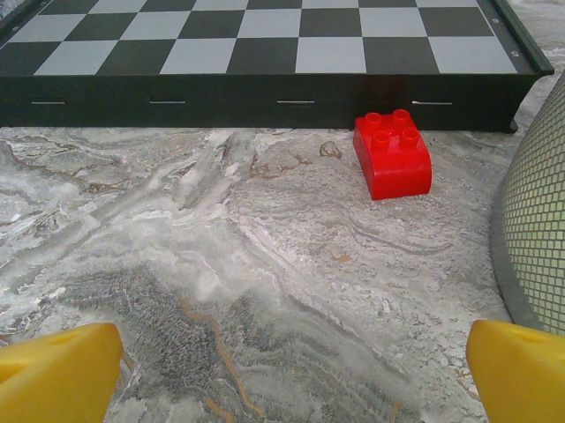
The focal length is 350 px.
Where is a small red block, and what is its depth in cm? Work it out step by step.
Position in the image: (391, 149)
Endpoints: (379, 114), (407, 195)
Size in pixels = sqrt((407 - 379)**2 + (195 - 114)**2) = 86 px
Physical size ~ 4.9 cm
Distance = focal length * physical size / size in pixels = 350 * 4.9 / 86 = 19.9 cm
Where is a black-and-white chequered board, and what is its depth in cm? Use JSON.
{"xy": [77, 37], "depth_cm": 23.4}
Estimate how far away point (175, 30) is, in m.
0.233
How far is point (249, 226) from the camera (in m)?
0.183
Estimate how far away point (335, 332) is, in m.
0.148
